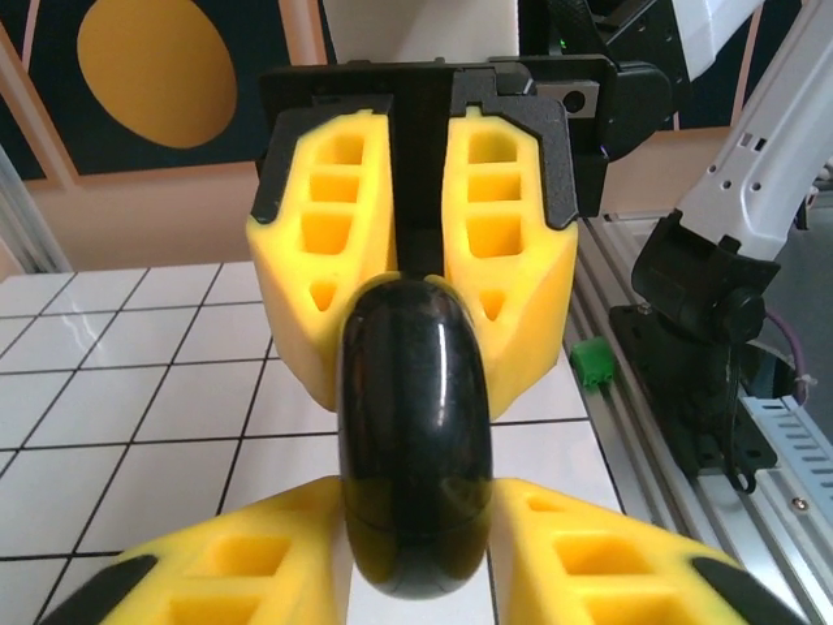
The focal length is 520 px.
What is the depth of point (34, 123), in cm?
63.3
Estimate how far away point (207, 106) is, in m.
0.624
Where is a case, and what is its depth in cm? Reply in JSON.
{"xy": [414, 444], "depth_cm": 6.1}
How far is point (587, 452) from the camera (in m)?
0.408
